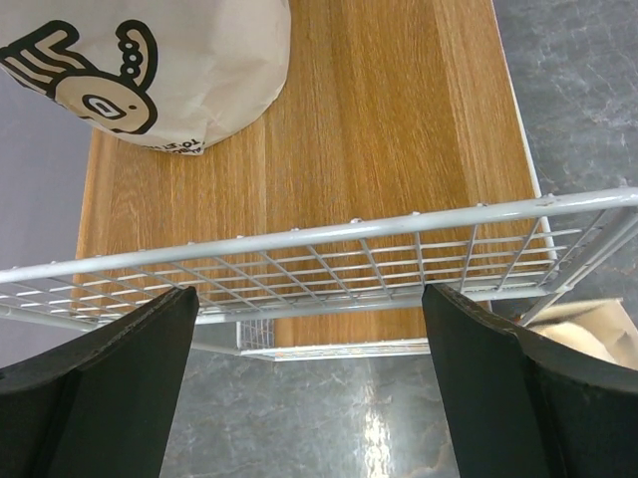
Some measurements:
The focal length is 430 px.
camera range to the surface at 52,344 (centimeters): 38.6
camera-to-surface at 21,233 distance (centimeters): 36.3
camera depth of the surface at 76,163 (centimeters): 42.4
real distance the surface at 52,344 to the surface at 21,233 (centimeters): 10.4
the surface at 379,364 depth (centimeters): 38.2
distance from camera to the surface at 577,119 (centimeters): 40.5
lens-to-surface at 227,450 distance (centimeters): 39.1
